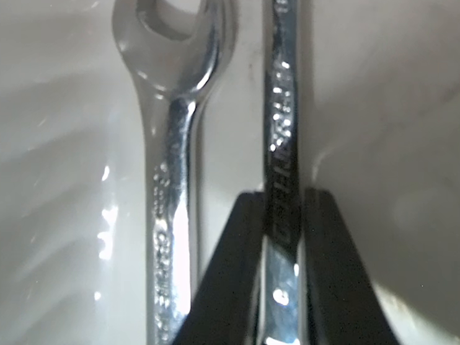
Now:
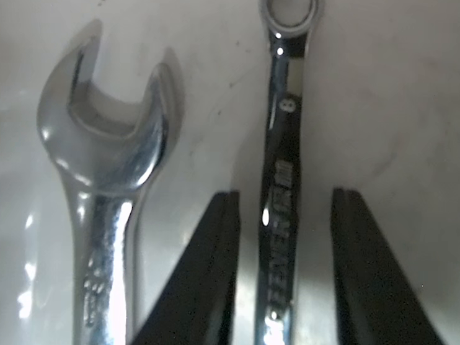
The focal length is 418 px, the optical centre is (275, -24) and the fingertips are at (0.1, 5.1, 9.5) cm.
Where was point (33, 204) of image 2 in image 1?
[113, 101]
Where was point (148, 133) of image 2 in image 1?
[203, 38]
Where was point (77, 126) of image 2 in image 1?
[144, 30]
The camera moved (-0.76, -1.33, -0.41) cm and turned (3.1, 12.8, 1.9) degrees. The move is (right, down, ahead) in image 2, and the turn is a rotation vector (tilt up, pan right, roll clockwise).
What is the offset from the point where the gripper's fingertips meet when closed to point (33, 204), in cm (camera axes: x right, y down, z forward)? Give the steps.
Match in image 1: (113, 101)
Lens distortion: small, but non-square pixels can throw off triangulation
Depth by eye ~ 10.4 cm
Right of the camera ~ -6.1 cm
Down from the camera ~ 5.3 cm
From the fingertips = (right, down, depth) - fingertips = (-6.1, 5.3, 10.4) - (0.1, 5.1, 9.5) = (-6.2, 0.2, 0.9) cm
If I closed now, would that point be between the fingertips? no
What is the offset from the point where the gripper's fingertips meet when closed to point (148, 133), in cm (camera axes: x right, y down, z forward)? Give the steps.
Match in image 1: (203, 38)
Lens distortion: small, but non-square pixels can throw off triangulation
Depth by eye ~ 9.8 cm
Right of the camera ~ -3.0 cm
Down from the camera ~ 3.4 cm
From the fingertips = (right, down, depth) - fingertips = (-3.0, 3.4, 9.8) - (0.1, 5.1, 9.5) = (-3.1, -1.7, 0.3) cm
If I closed now, would that point be between the fingertips? maybe
